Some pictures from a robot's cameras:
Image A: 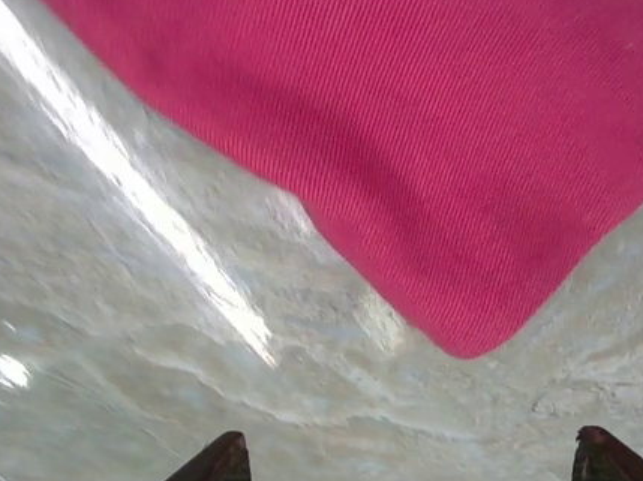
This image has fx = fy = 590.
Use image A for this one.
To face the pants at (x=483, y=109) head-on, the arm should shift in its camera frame up.
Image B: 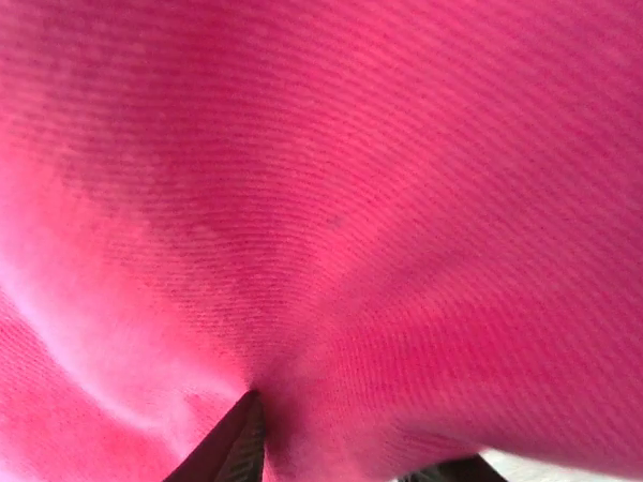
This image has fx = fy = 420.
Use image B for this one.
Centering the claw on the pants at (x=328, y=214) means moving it 0.1 cm left and 4.7 cm up.
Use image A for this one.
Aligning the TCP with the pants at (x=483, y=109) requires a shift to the right.
